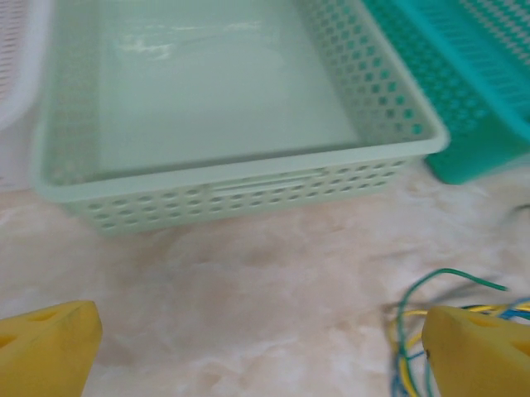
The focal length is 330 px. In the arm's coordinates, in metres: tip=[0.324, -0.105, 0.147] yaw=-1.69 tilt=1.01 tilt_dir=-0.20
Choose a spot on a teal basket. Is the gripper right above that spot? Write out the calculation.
Teal basket: pixel (462, 82)
Spot straight below the gripper: (234, 362)
Gap right in the image ≈ 0.144 m
Gap up in the image ≈ 0.167 m
Image right, in the arm's axes = (cos(yaw), sin(yaw)) = (cos(-1.69), sin(-1.69)) = (-0.119, -0.993)
Image up, in the arm's axes = (-sin(yaw), cos(yaw)) = (0.993, -0.119)
Move = gap right * image right + gap up * image up = 0.144 * (-0.119, -0.993) + 0.167 * (0.993, -0.119) = (0.149, -0.163) m
Target = tip + move = (0.324, -0.105) + (0.149, -0.163) = (0.473, -0.268) m
Distance to move = sqrt(0.149^2 + (-0.163)^2) = 0.221 m
Lined up (within 0.02 m)? 0.221 >= 0.02, so no
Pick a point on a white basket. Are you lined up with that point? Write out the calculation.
White basket: pixel (28, 21)
Spot straight below the gripper: (234, 362)
Gap right in the image ≈ -0.139 m
Gap up in the image ≈ 0.174 m
Image right, in the arm's axes = (cos(yaw), sin(yaw)) = (cos(-1.69), sin(-1.69)) = (-0.119, -0.993)
Image up, in the arm's axes = (-sin(yaw), cos(yaw)) = (0.993, -0.119)
Move = gap right * image right + gap up * image up = -0.139 * (-0.119, -0.993) + 0.174 * (0.993, -0.119) = (0.189, 0.117) m
Target = tip + move = (0.324, -0.105) + (0.189, 0.117) = (0.513, 0.012) m
Distance to move = sqrt(0.189^2 + 0.117^2) = 0.222 m
Lined up (within 0.02 m)? 0.222 >= 0.02, so no
